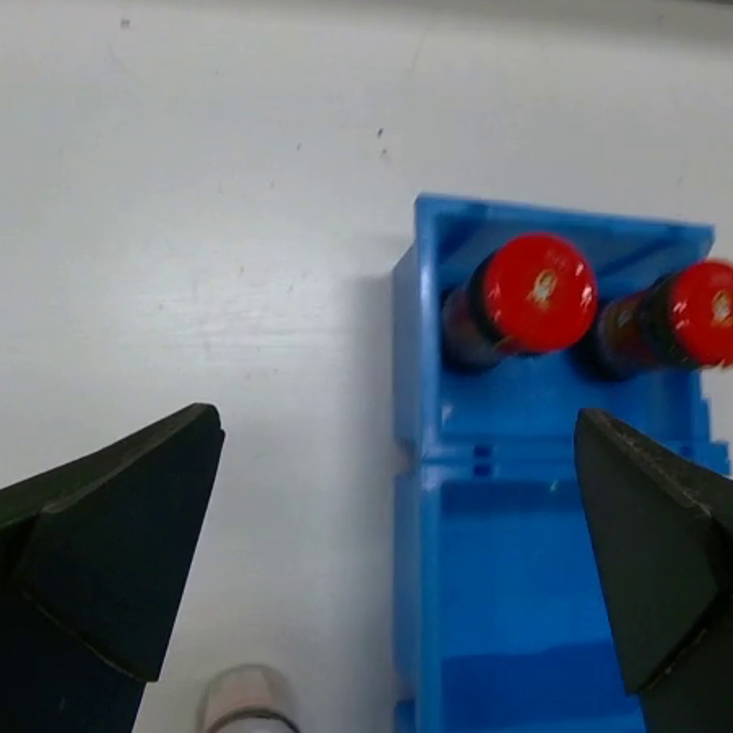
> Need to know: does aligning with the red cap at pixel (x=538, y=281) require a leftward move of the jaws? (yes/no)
No
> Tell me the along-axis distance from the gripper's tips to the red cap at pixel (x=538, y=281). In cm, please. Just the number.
16.2
